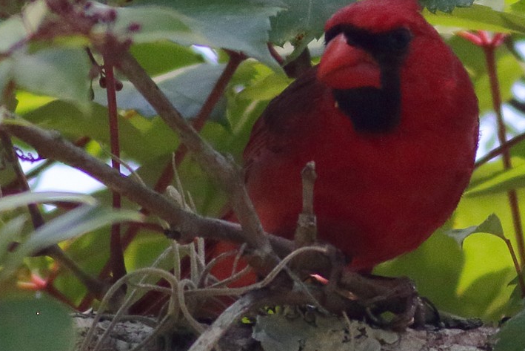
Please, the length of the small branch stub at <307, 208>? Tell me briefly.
Around 29 millimetres long.

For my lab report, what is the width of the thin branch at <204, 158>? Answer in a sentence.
That'd be about 6 millimetres.

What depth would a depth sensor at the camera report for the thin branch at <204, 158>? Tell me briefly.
Looks like 496 millimetres.

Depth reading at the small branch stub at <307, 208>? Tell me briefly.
Looks like 543 millimetres.

